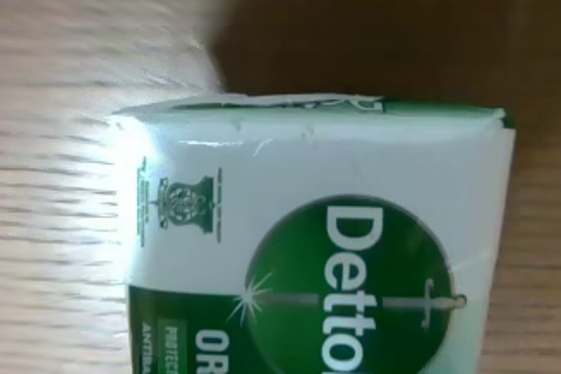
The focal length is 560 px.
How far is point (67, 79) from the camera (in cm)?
11.0
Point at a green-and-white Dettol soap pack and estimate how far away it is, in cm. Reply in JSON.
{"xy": [313, 218], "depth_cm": 6.7}
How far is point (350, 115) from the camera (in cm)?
6.7
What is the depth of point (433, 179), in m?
0.07
